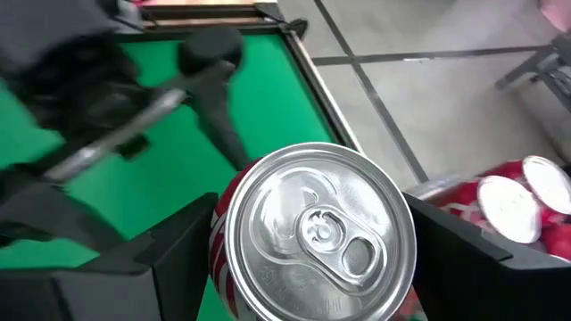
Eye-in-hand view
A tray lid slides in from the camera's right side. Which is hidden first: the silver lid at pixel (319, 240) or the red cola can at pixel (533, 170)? the red cola can
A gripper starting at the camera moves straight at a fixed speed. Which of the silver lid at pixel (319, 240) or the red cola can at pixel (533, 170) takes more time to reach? the red cola can
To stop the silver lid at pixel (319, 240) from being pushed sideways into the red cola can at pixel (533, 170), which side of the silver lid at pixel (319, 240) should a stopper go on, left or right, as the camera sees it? right
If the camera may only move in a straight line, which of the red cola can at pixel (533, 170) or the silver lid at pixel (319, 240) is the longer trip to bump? the red cola can
